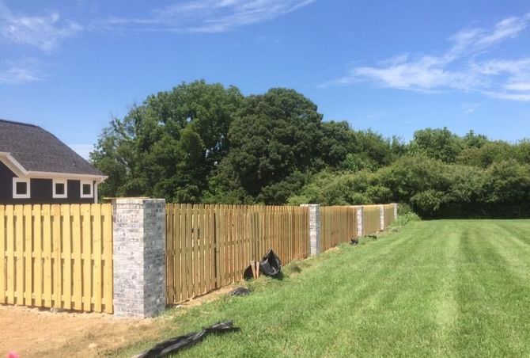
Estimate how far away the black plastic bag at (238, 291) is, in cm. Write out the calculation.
Edge pixels: (229, 292), (250, 291)
Actual size ≈ 38.0 cm
Size in the image = √((250 − 229)² + (292 − 291)²) = 21 px
Focal length ≈ 460 px
Depth = focal length × actual size ÷ size in the image = 460 × 38.0 ÷ 21 = 832.4 cm
